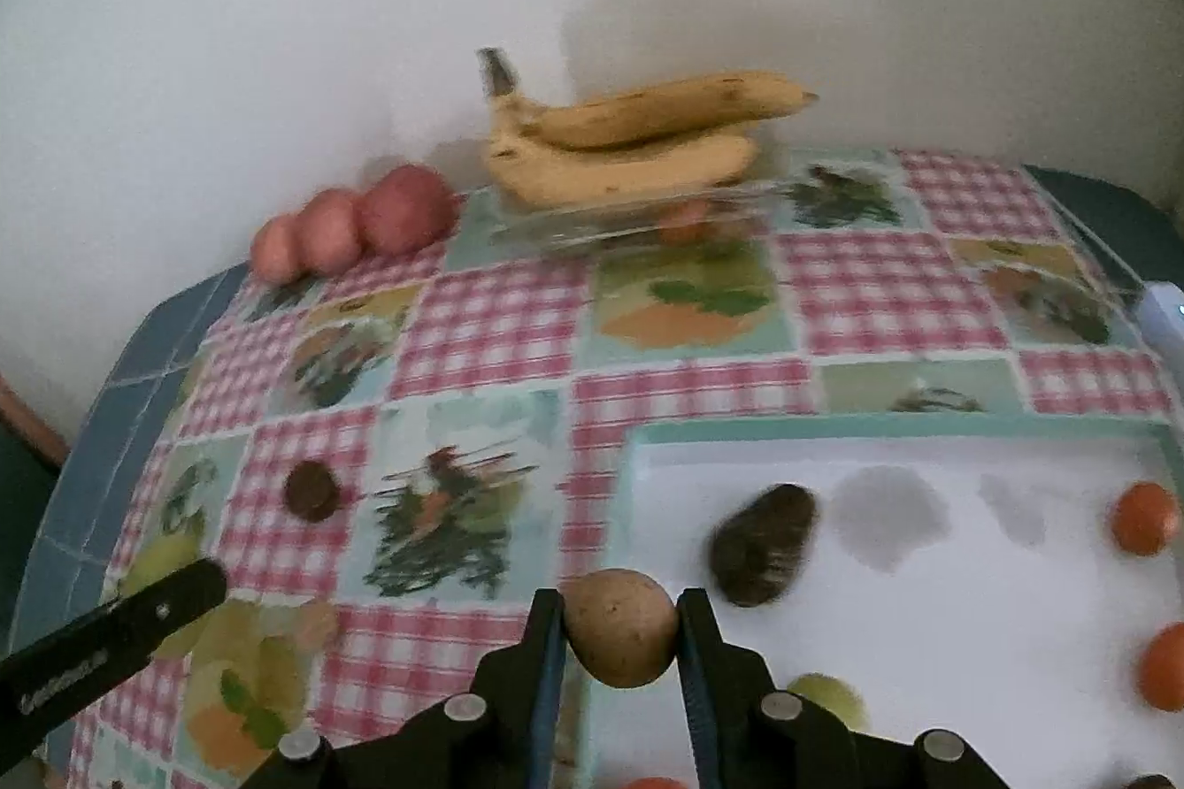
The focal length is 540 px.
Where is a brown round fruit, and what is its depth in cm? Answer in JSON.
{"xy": [619, 626], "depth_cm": 10.7}
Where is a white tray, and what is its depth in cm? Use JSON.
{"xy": [1045, 625], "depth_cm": 17.3}
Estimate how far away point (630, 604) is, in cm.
10.9
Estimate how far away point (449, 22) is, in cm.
31.8
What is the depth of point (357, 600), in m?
0.25
